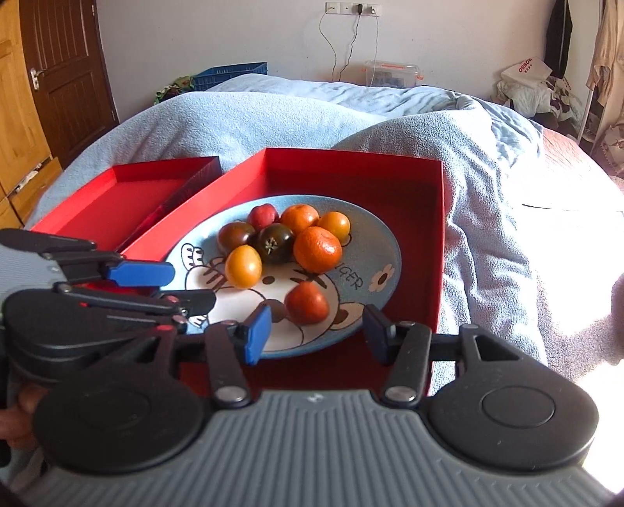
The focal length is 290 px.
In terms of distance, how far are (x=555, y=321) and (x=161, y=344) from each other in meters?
0.470

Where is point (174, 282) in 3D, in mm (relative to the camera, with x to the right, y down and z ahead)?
(-124, 37, 227)

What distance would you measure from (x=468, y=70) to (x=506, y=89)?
0.315 meters

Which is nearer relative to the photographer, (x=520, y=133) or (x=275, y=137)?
(x=275, y=137)

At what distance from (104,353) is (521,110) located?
2.253 meters

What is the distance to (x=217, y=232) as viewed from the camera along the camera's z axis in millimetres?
289

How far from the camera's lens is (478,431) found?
1.59 inches

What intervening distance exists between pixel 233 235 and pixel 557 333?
44.6cm

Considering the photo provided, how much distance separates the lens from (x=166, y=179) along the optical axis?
404mm

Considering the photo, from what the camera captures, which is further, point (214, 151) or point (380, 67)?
point (380, 67)

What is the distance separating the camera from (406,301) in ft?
0.695

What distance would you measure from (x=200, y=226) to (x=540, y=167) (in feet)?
2.817

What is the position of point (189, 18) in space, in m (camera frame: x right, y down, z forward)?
(-0.946, -1.634, 1.508)

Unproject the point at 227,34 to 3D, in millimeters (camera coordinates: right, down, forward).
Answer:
(-641, -1459, 1611)

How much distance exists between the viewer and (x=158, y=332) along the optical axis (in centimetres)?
8.0

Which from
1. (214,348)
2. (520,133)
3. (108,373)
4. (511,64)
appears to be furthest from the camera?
(511,64)

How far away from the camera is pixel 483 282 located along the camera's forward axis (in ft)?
1.010

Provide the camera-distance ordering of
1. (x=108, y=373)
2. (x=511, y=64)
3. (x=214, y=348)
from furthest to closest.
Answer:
1. (x=511, y=64)
2. (x=214, y=348)
3. (x=108, y=373)

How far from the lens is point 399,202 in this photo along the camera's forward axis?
32.5 centimetres

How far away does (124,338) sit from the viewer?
0.087m

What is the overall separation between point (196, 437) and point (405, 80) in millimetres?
1910

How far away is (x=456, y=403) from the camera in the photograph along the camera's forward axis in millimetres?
50
